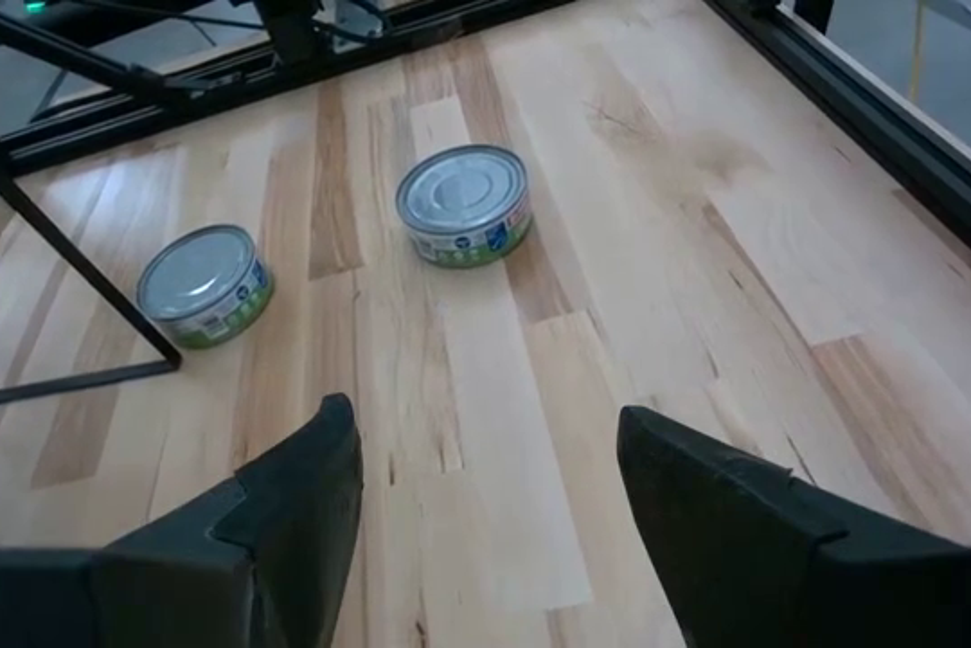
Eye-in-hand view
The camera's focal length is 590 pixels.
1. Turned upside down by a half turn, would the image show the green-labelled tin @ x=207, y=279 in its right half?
yes
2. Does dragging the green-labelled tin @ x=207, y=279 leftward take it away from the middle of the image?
yes
